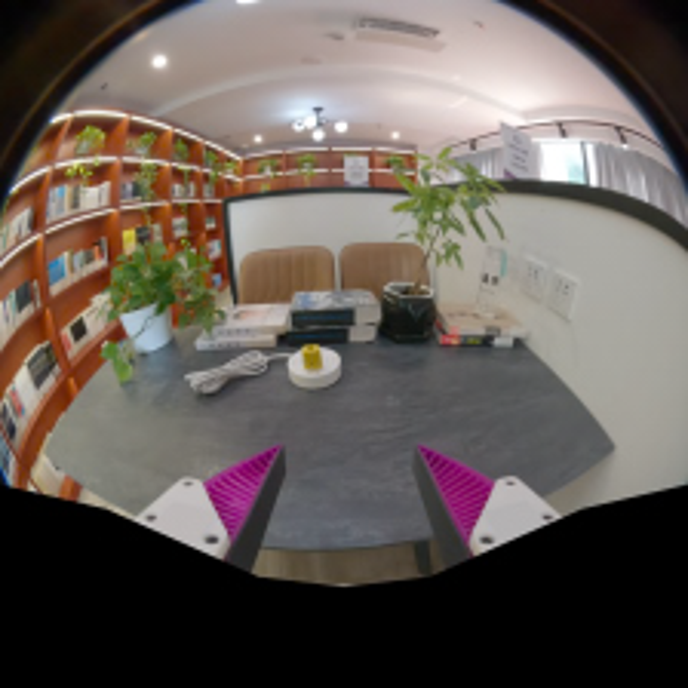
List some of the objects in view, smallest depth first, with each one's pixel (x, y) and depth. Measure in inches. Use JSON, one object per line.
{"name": "white wall socket", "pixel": [563, 287], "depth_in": 17.2}
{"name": "white round power strip", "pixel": [330, 373], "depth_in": 18.7}
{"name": "green potted plant", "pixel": [145, 284], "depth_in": 19.7}
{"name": "white coiled cable", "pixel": [253, 363], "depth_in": 20.1}
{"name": "green potted plant", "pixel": [419, 213], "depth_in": 20.8}
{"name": "white wall socket", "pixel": [535, 274], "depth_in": 21.0}
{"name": "white plant pot", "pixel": [148, 333], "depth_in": 22.9}
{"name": "black plant pot", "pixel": [403, 317], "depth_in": 23.4}
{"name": "book", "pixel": [241, 339], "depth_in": 23.9}
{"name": "book", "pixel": [339, 305], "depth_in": 23.9}
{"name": "book", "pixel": [342, 333], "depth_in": 24.3}
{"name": "book", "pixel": [453, 317], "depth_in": 24.9}
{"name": "book", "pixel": [265, 317], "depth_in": 25.5}
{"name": "brown wooden chair", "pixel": [265, 277], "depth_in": 42.6}
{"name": "brown wooden chair", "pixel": [360, 265], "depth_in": 44.4}
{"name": "green potted plant", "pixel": [179, 152], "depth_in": 75.6}
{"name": "ceiling light fixture", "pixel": [317, 124], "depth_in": 84.3}
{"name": "green potted plant", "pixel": [305, 164], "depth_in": 157.3}

